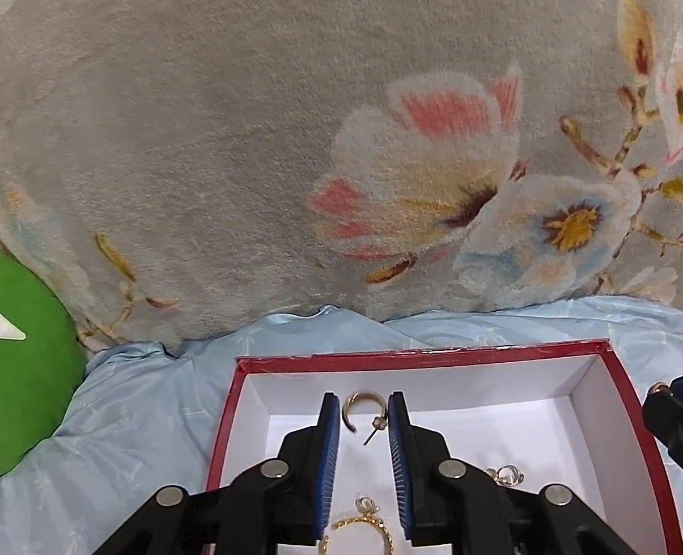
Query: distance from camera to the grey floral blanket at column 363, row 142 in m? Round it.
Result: approx. 0.25 meters
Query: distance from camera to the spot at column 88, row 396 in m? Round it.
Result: approx. 0.35 meters
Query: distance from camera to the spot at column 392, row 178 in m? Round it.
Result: approx. 0.27 meters
